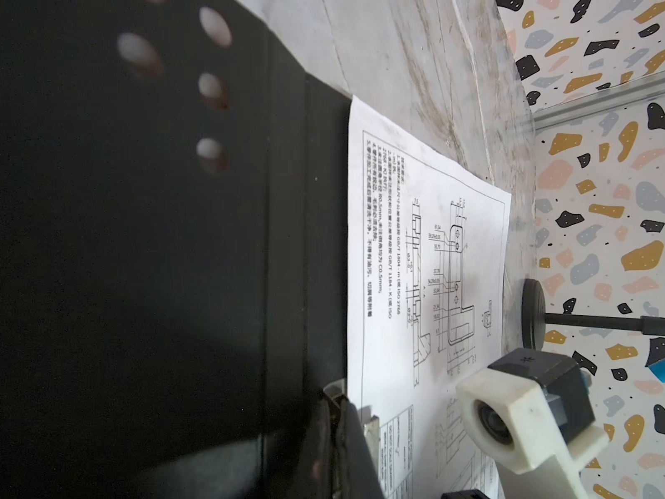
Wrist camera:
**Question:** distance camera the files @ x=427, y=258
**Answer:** 0.155 metres

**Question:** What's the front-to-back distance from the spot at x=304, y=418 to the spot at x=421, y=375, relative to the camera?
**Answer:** 0.060 metres

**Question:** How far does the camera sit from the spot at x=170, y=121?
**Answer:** 0.063 metres

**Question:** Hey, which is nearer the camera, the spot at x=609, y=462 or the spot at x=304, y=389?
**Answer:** The spot at x=304, y=389

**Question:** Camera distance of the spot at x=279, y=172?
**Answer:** 0.083 metres

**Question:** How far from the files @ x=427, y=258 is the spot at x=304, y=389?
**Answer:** 0.100 metres

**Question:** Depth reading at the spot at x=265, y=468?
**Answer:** 0.075 metres

